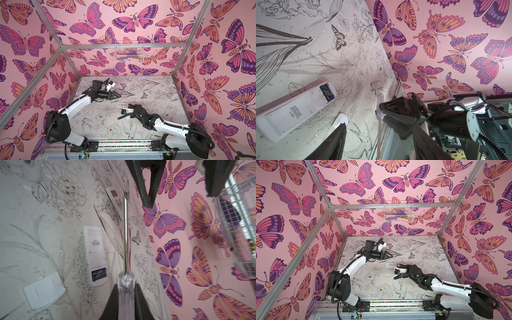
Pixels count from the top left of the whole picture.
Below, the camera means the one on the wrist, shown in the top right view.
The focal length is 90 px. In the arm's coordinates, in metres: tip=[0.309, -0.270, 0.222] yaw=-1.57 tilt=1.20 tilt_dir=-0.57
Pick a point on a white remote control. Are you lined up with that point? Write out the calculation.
White remote control: at (290, 112)
Going straight down, the gripper lands at: (301, 126)
Gap right in the image ≈ -0.032 m
Gap up in the image ≈ 0.026 m
Image right, in the arm's axes = (cos(yaw), sin(yaw)) = (cos(-1.57), sin(-1.57)) = (0.001, -1.000)
Image up, in the arm's axes = (-sin(yaw), cos(yaw)) = (1.000, 0.001)
Move = gap right × image right + gap up × image up = -0.032 × (0.001, -1.000) + 0.026 × (1.000, 0.001) = (0.026, 0.032) m
Goal = tip + move = (0.309, -0.270) + (0.026, 0.032) = (0.335, -0.238) m
Distance to move = √(0.026² + 0.032²) = 0.041 m
Lined up (within 0.02 m)? 0.041 ≥ 0.02, so no
